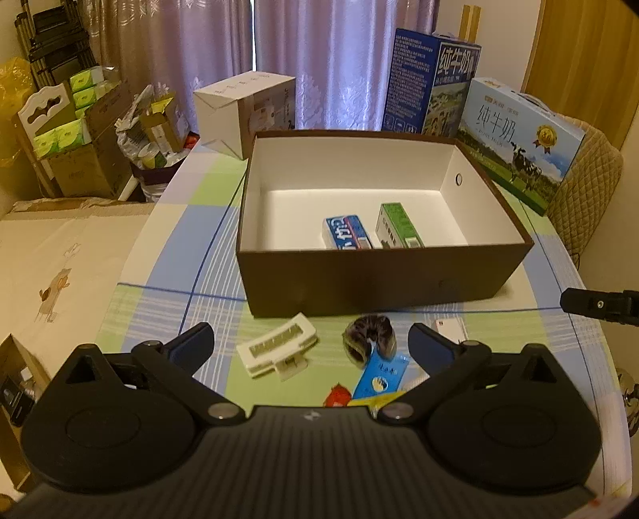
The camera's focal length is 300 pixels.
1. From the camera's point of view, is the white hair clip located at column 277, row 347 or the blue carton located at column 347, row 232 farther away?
The blue carton
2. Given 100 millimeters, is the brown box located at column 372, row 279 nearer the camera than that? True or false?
False
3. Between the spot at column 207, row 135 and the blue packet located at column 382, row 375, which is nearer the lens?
The blue packet located at column 382, row 375
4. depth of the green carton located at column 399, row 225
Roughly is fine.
38 centimeters
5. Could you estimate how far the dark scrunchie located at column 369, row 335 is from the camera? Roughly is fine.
32 centimeters
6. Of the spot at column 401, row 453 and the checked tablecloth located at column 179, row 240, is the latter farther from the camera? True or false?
True
